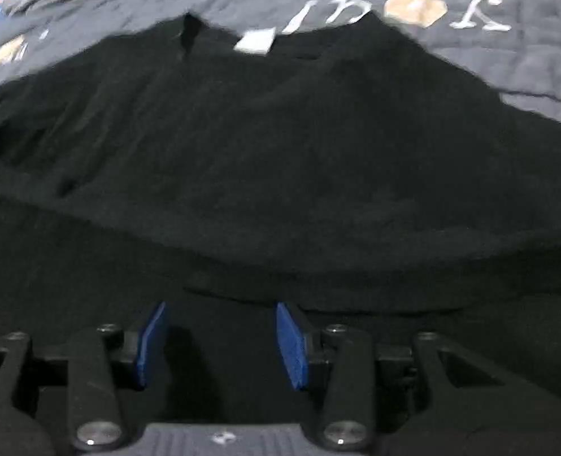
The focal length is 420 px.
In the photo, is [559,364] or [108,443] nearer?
[108,443]

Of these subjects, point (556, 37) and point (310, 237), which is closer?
point (310, 237)

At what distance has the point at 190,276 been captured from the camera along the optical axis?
184 millimetres

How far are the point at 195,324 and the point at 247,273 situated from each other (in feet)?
0.100

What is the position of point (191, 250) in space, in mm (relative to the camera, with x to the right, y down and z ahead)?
(-41, 11, 193)

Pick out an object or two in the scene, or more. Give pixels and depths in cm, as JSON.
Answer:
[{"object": "small white label", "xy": [255, 42], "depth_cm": 30.9}]

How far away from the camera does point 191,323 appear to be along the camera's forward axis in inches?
6.70

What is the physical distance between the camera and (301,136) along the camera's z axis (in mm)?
218

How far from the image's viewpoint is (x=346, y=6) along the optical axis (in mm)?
349

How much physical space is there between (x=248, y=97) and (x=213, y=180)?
0.076 meters

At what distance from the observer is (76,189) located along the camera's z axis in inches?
9.45

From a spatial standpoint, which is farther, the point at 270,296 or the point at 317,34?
the point at 317,34

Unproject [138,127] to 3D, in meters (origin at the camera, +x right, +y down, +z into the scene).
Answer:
(-0.094, -0.067, 0.265)

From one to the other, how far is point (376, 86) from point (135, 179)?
0.152 m

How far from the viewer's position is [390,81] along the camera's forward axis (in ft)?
0.762

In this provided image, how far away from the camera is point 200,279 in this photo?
18.2 cm

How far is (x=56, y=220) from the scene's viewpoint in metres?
0.224

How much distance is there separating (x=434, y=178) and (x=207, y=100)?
0.161 meters
